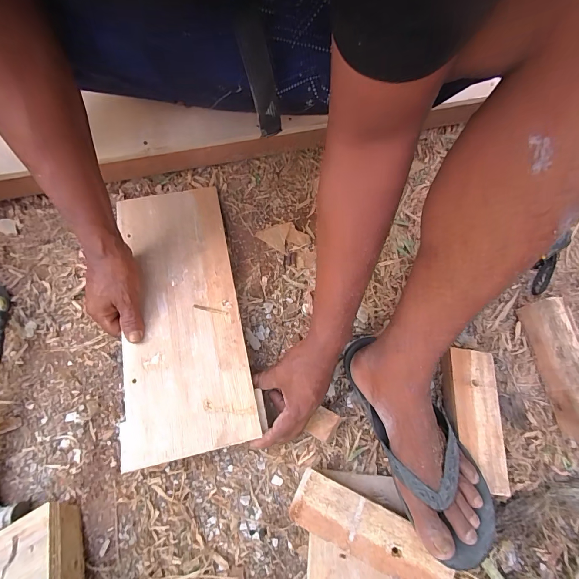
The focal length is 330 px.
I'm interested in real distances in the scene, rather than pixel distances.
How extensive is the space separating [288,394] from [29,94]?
15.55 inches

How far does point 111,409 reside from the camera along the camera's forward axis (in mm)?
463

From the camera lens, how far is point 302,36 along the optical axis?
0.29 meters

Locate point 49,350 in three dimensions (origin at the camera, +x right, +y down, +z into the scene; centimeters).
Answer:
(-34.9, 8.9, 48.0)

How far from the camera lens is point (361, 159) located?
0.896ft

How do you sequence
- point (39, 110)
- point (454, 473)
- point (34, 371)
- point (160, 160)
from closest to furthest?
point (39, 110) → point (454, 473) → point (34, 371) → point (160, 160)

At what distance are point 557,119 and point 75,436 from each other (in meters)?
0.60

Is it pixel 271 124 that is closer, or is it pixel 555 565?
pixel 271 124

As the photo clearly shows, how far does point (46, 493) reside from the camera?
43.4 cm

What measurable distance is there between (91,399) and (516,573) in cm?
59.2

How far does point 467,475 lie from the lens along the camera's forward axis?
37.8cm

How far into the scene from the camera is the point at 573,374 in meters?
0.43

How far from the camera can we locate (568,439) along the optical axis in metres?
0.45

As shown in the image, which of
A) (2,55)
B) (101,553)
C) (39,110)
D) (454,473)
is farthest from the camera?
(101,553)

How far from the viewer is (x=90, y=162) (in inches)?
14.50

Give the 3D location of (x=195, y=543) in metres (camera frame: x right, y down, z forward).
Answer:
(-0.116, 0.312, 0.406)

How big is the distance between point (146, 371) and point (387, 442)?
31.2 cm

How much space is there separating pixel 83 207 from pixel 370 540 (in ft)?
1.60

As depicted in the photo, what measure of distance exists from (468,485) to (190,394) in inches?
13.38

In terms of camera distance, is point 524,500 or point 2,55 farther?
point 524,500

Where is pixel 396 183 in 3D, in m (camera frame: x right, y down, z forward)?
(0.094, -0.093, 0.289)

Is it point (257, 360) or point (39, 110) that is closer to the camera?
point (39, 110)

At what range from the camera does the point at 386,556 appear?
36.2 centimetres
